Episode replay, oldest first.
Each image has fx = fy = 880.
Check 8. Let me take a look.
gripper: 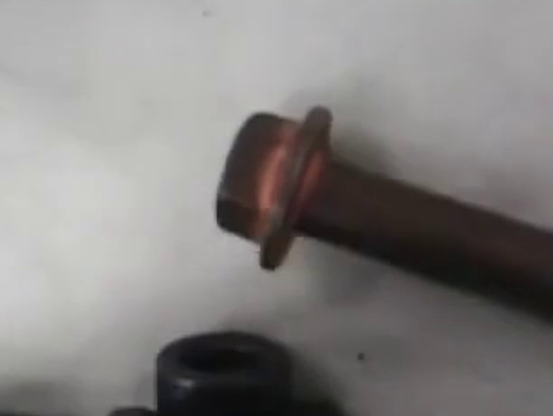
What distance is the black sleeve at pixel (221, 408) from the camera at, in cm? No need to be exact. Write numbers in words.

Ten centimetres.

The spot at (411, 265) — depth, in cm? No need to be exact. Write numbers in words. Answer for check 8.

Eleven centimetres.

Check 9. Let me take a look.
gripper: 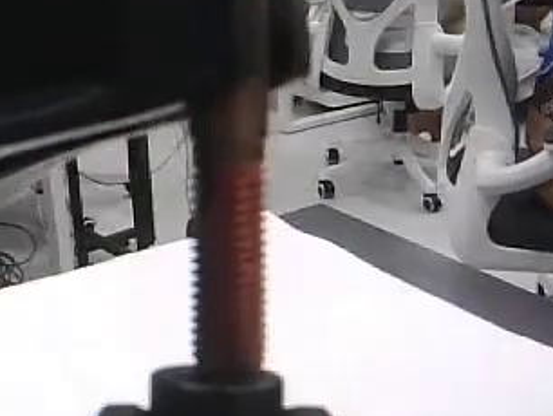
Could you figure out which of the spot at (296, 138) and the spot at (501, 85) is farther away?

The spot at (296, 138).

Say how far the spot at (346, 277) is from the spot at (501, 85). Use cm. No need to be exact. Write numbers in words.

Ninety-five centimetres.

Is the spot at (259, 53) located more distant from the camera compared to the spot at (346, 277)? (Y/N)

N.

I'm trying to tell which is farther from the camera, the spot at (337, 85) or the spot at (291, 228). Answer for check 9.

The spot at (337, 85).

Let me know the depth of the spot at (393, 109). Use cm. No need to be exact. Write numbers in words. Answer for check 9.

Three hundred thirty-nine centimetres.

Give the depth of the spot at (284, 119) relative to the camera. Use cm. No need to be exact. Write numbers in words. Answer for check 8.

Eleven centimetres.

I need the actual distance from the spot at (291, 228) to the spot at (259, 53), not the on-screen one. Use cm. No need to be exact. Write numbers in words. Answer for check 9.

Eighty centimetres.

